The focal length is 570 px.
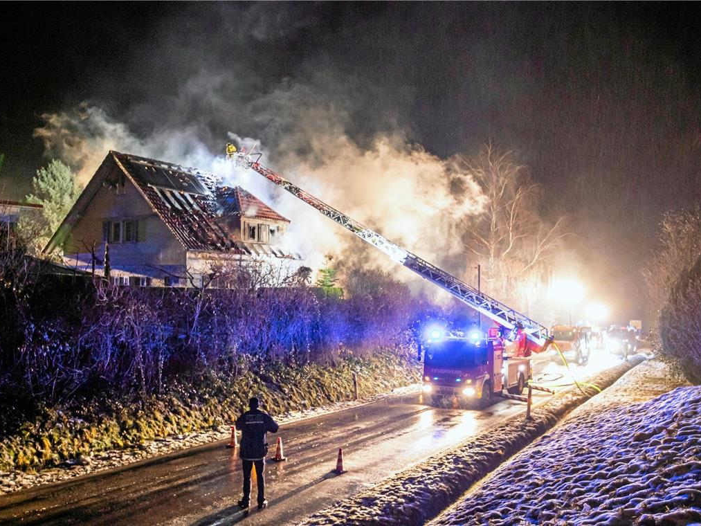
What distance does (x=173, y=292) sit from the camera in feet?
56.5

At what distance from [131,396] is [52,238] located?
2431cm

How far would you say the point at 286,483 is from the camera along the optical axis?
1103 cm

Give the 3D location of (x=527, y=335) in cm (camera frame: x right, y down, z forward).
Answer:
(684, 279, 2210)

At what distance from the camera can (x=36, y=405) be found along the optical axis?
40.8 ft

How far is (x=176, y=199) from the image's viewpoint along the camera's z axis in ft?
109

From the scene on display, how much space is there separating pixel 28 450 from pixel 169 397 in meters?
4.12

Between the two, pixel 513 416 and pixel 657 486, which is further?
pixel 513 416

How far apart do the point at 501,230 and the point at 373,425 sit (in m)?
31.2

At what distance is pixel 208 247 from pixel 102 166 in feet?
28.2

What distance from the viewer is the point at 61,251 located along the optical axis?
34563 millimetres

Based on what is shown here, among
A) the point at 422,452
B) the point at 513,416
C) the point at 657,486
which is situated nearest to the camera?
the point at 657,486

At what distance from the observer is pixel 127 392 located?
1449cm

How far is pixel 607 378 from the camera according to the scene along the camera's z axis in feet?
87.2

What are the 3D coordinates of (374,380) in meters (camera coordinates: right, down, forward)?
(0.99, 4.96, 24.20)

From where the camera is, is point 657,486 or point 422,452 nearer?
point 657,486

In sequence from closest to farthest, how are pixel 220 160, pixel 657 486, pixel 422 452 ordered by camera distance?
pixel 657 486, pixel 422 452, pixel 220 160

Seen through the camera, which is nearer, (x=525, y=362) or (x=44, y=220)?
(x=525, y=362)

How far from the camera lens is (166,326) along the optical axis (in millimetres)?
16244

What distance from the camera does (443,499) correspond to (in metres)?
10.3

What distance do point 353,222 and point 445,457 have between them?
1366cm

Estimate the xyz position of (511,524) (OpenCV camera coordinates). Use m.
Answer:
(2.24, 3.65, 7.96)

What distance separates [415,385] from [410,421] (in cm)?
929
